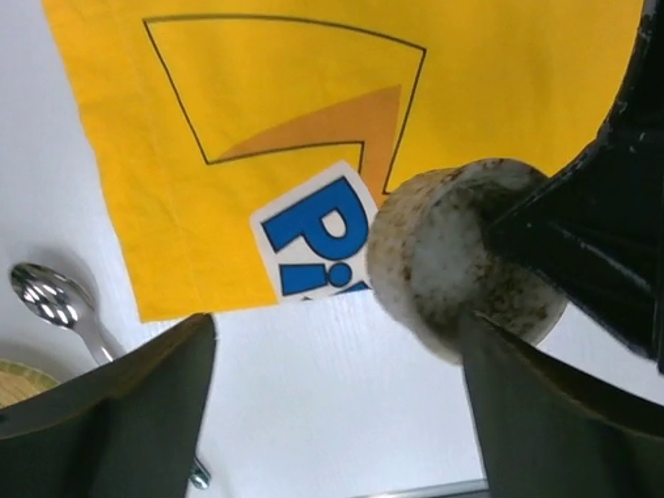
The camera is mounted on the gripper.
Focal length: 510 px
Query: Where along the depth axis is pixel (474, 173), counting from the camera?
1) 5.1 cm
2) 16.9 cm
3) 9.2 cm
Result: 2
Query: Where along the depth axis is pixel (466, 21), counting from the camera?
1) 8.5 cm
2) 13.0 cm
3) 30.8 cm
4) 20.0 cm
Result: 3
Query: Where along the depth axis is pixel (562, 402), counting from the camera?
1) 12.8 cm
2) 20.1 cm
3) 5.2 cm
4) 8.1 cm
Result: 4
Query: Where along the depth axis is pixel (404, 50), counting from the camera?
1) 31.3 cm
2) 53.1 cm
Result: 1
